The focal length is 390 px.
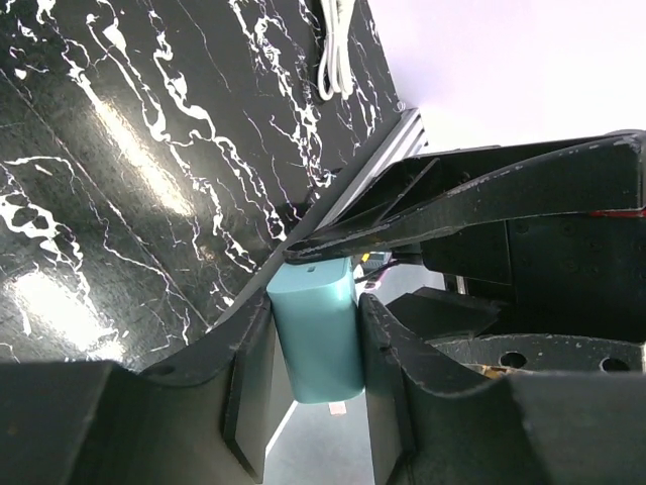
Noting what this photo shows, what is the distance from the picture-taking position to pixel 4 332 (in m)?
0.263

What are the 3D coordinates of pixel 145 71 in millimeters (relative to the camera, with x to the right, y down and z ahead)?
(-154, -150, 335)

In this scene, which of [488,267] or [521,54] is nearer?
[488,267]

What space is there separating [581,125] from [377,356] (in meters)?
0.716

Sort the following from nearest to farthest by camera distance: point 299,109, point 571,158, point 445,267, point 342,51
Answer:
point 571,158
point 445,267
point 299,109
point 342,51

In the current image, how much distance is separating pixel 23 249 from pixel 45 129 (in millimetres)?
86

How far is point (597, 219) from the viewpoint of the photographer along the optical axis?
13.7cm

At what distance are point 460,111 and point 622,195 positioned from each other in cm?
66.5

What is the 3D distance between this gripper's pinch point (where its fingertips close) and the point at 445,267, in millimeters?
79

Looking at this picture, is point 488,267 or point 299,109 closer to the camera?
point 488,267

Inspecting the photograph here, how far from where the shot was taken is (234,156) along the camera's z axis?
0.414 meters

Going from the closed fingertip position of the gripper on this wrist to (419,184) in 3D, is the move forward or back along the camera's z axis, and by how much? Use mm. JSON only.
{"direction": "forward", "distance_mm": 21}

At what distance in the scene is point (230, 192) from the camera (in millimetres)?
410

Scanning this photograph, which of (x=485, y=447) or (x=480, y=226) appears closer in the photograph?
(x=485, y=447)

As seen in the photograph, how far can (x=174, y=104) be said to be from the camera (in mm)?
357

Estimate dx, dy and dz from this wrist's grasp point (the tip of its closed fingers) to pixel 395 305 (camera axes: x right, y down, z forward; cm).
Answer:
(3.7, 1.1, 4.9)

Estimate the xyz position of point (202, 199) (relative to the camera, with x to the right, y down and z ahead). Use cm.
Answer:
(-11.9, -4.6, 38.4)

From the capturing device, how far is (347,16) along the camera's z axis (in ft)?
1.711

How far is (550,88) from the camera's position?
0.620m

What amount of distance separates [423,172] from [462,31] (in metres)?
0.572

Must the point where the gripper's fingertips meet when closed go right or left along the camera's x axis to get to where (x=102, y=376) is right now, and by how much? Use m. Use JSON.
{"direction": "left", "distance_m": 0.018}

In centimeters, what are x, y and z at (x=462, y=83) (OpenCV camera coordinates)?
(24.1, -28.3, 68.1)

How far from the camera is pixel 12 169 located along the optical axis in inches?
10.41

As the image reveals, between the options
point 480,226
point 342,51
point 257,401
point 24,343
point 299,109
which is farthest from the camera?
point 342,51

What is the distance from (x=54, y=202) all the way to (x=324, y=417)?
422 mm

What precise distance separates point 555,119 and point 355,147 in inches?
13.83

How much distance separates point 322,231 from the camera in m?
0.166
